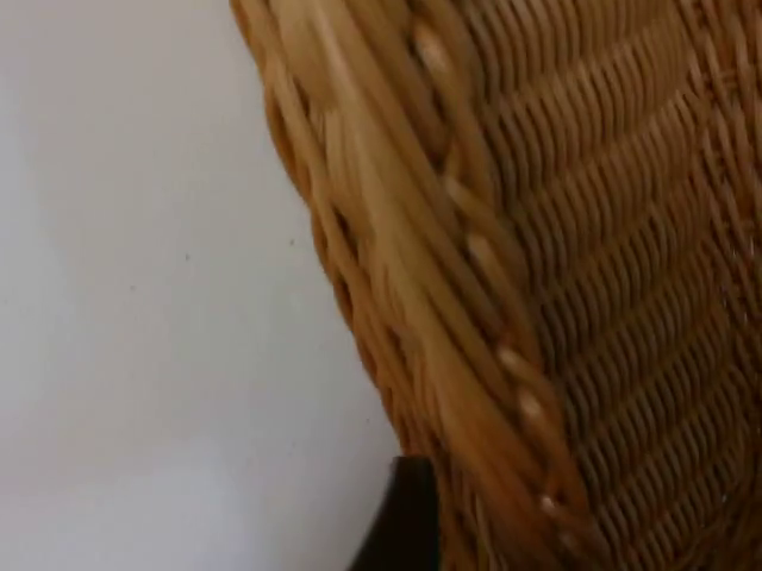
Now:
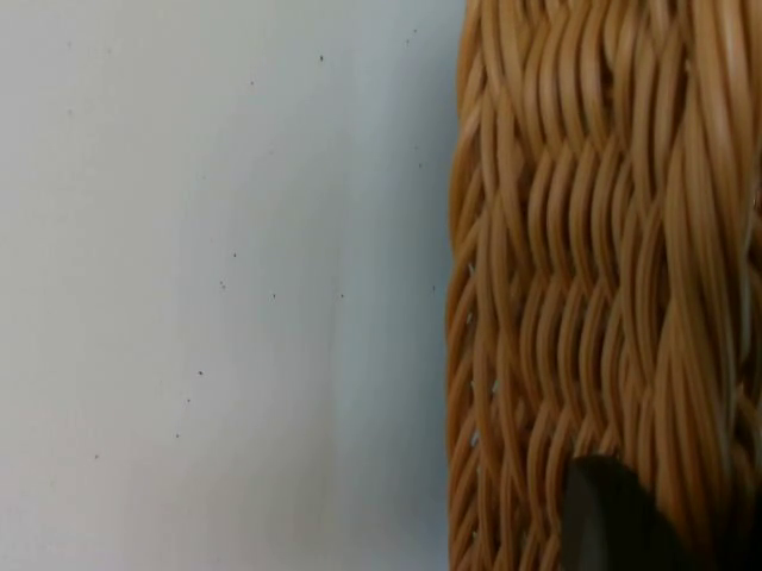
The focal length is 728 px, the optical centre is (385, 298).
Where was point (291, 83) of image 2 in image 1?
out of view
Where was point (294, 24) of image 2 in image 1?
out of view
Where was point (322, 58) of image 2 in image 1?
out of view
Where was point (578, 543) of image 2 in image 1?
on the gripper
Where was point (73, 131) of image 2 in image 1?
out of view
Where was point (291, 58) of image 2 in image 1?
out of view
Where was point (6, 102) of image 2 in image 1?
out of view
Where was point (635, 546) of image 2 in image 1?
on the gripper
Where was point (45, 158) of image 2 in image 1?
out of view
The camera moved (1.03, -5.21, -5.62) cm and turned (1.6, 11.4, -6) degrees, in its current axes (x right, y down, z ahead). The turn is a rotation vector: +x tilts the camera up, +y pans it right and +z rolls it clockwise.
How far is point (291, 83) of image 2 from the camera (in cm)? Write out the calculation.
Match in image 1: out of view, so can't triangulate
Estimated depth: about 21.3 cm
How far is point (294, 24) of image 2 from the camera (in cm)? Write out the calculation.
Match in image 1: out of view, so can't triangulate
Estimated depth: about 20.8 cm
